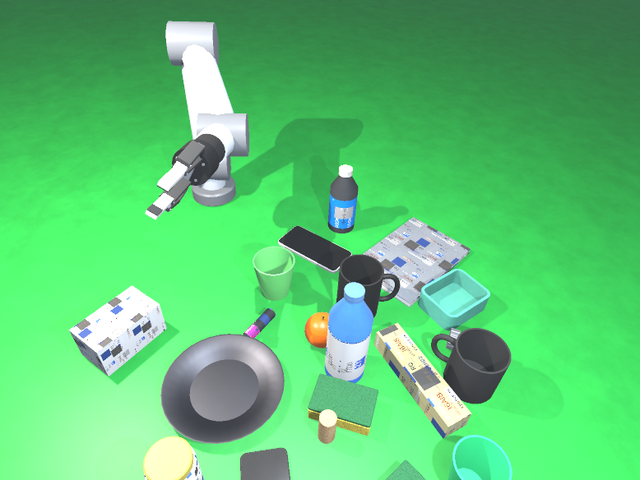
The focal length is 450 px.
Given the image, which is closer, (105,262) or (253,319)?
(253,319)

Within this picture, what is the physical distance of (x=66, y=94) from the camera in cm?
153.2

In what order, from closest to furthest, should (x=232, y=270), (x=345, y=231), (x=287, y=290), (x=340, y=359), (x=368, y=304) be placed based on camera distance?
(x=340, y=359)
(x=368, y=304)
(x=287, y=290)
(x=232, y=270)
(x=345, y=231)

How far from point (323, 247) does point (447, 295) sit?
0.922 feet

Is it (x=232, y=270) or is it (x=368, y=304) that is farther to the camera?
(x=232, y=270)

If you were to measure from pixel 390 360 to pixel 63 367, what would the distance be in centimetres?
55.3

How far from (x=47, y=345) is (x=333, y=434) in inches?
20.59

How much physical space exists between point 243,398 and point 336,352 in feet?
0.561

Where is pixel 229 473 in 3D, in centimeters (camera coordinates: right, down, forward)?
(-12.9, 33.4, 64.7)

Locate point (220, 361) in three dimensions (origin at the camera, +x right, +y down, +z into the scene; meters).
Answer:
(-0.172, 0.209, 0.779)

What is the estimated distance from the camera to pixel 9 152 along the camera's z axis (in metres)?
1.252

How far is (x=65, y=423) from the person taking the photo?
69.1 cm

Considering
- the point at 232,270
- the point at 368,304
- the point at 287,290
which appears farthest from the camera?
the point at 232,270

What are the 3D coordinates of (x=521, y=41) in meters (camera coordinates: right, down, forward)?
(0.954, -0.942, 2.148)

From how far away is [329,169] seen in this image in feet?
4.103

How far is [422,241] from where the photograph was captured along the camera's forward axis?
102.3cm

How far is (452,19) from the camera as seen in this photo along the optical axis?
237.6cm

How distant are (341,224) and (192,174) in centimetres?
39.7

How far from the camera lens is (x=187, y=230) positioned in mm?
1037

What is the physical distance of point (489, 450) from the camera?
2.040 feet

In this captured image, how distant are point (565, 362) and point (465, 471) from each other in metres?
0.299

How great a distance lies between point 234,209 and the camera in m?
1.103
